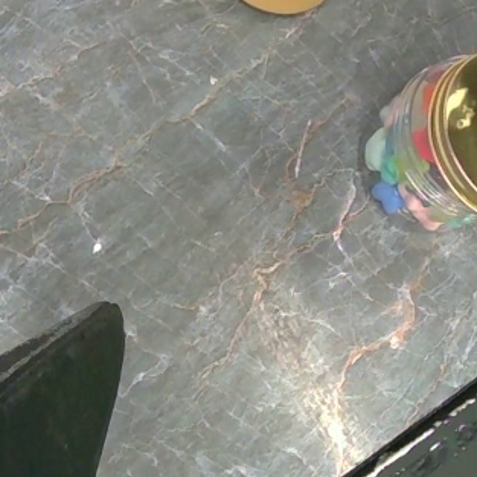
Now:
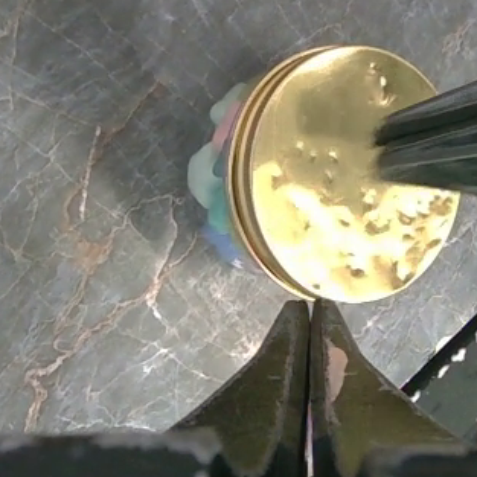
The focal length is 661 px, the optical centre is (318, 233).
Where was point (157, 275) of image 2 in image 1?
[341, 220]
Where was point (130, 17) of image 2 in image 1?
[332, 58]
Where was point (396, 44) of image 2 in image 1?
out of view
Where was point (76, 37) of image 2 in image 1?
[300, 67]
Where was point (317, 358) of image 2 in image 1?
on the gripper
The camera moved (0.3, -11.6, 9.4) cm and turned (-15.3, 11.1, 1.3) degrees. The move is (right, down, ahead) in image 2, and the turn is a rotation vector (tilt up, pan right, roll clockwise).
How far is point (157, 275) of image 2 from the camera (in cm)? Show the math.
In image 1: (341, 220)
Lens distortion: small
Without the rotation = (341, 220) rotated by (15.3, -11.1, -1.3) degrees = (207, 37)
Parallax in y = 37 - 275 = -238 px
Pixels from centre = 37 - 233 = -196 px
Depth = (focal length * move down - pixels from centre * move ahead) / parallax = (661 * (-11.6) - (-196) * 9.4) / (-238) = (-7667.6 - (-1842.4)) / (-238) = -5825.2 / (-238) = 24.5 cm
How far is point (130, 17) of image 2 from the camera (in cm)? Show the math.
In image 1: (332, 58)
Lens distortion: small
Without the rotation = (332, 58) rotated by (15.3, -11.1, -1.3) degrees = (189, -155)
Parallax in y = -155 - 17 = -172 px
Pixels from centre = -155 - 233 = -388 px
Depth = (focal length * move down - pixels from centre * move ahead) / parallax = (661 * (-11.6) - (-388) * 9.4) / (-172) = (-7667.6 - (-3647.2)) / (-172) = -4020.4 / (-172) = 23.4 cm
